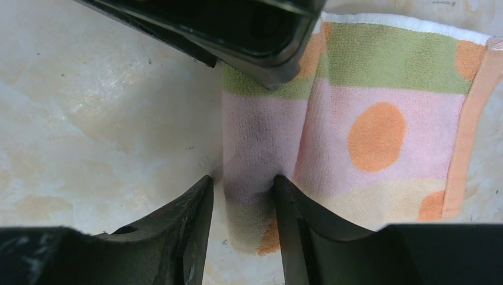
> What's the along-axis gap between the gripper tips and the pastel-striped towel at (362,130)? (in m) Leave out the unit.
0.029
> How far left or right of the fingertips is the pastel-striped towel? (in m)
right by 0.073
